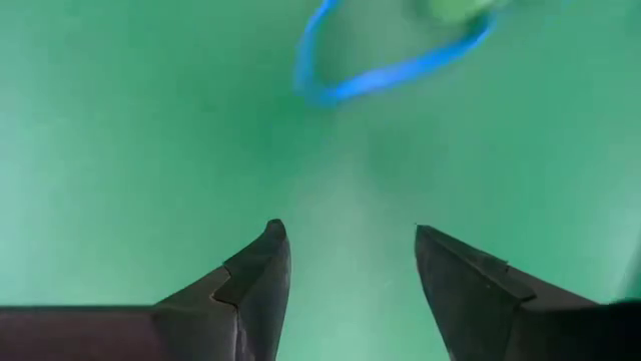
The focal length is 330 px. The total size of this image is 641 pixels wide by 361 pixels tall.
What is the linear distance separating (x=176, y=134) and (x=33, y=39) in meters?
0.057

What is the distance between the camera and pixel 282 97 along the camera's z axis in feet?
0.417

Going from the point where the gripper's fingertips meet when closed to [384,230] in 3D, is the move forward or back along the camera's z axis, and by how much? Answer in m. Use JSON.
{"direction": "forward", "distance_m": 0.041}

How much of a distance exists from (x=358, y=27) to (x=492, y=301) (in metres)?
0.099

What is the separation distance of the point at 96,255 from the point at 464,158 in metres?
0.170

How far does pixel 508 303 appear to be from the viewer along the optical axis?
0.063 metres

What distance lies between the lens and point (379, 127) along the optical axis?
0.133 m

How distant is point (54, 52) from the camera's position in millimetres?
117

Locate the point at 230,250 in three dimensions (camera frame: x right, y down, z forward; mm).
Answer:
(-44, 32, 150)

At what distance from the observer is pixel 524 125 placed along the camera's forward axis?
0.136 m

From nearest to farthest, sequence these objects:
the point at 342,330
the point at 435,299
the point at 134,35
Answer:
the point at 435,299
the point at 134,35
the point at 342,330

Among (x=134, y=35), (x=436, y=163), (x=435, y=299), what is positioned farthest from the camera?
(x=436, y=163)

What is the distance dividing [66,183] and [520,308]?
6.47 inches

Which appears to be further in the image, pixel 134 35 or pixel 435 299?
pixel 134 35

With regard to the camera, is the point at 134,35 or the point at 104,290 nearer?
the point at 134,35

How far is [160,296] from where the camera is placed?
15.8 centimetres

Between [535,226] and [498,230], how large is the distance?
0.018m

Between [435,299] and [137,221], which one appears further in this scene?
[137,221]

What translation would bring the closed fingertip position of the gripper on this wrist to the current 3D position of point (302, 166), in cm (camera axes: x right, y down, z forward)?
(-2.0, -2.4, 2.9)

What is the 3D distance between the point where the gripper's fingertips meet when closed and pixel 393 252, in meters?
0.053

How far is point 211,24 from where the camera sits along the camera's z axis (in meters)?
0.116

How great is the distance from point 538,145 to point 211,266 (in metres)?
0.156

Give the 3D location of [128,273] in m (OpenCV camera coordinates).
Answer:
(-0.093, 0.044, 0.152)

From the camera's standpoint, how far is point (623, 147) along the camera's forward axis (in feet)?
0.465

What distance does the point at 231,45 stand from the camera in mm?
119

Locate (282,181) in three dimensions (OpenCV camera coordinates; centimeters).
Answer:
(-1.8, 0.0, 14.0)

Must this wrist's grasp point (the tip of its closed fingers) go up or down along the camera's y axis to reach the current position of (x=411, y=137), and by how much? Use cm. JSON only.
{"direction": "up", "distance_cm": 3.6}
